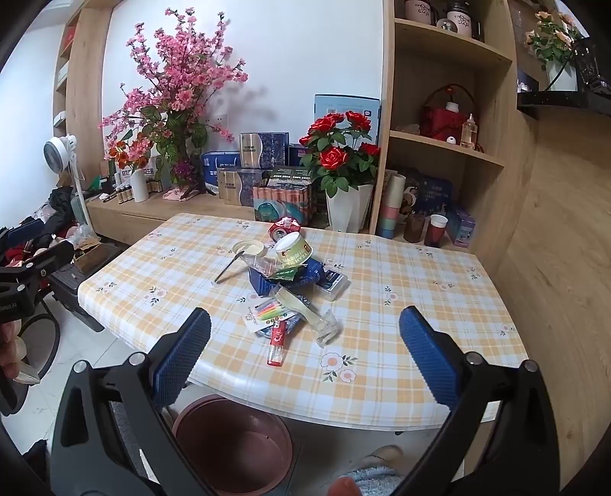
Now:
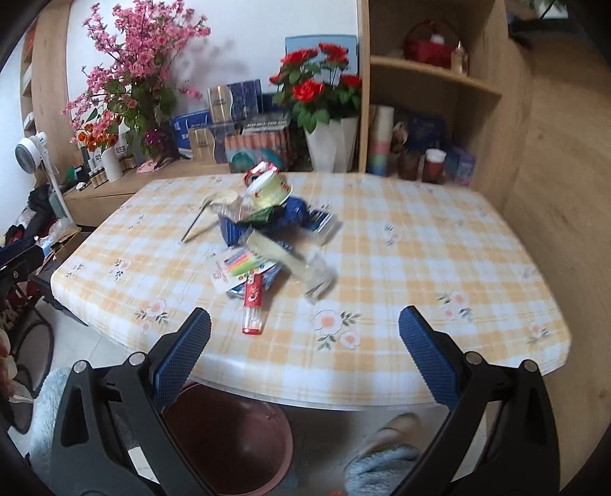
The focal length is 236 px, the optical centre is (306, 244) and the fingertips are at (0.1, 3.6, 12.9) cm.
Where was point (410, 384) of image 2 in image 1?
[391, 411]
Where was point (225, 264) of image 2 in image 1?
[256, 310]
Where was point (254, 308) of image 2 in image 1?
[278, 346]
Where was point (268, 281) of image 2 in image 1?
[290, 327]
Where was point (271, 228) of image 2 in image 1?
[294, 285]
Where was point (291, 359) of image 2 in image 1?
[303, 386]
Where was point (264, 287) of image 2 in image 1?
[286, 331]
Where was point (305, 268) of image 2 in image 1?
[319, 321]
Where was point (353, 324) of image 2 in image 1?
[351, 364]
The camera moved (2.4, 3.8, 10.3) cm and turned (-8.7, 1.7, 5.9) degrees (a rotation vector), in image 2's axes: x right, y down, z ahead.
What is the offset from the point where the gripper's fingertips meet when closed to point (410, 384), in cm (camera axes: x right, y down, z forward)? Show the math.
In image 1: (391, 411)
Lens distortion: too large to triangulate
Estimated depth: about 22.3 cm
Right of the camera: about 12.4 cm
Down from the camera: about 16.5 cm
From the fingertips = (right, down, depth) - fingertips = (12.4, 16.5, 22.3) - (0.1, 3.6, 12.9) = (12.3, 12.9, 9.4) cm
If I closed now, would that point be between the fingertips? no
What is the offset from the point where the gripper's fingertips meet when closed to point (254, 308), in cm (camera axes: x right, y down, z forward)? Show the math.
In image 1: (278, 346)
Lens distortion: small
Corrected for the turn = (278, 346) rotated by (8.7, -1.7, -5.9) degrees = (281, 309)
Shift in x = 281 - 254 = 27 px
Pixels from centre = 281 - 306 = -25 px
Depth = (focal length * move right - pixels from centre * move ahead) / shift = (236 * 2.4 - (-25) * 10.3) / 27 = (566.4 - (-257.5)) / 27 = 823.9 / 27 = 30.5 cm
Right of the camera: about -6.9 cm
Down from the camera: about 8.5 cm
From the fingertips = (right, down, depth) - fingertips = (-6.9, 8.5, 30.5) - (0.1, 3.6, 12.9) = (-7.0, 4.9, 17.6) cm
If I closed now, would that point be between the fingertips? no
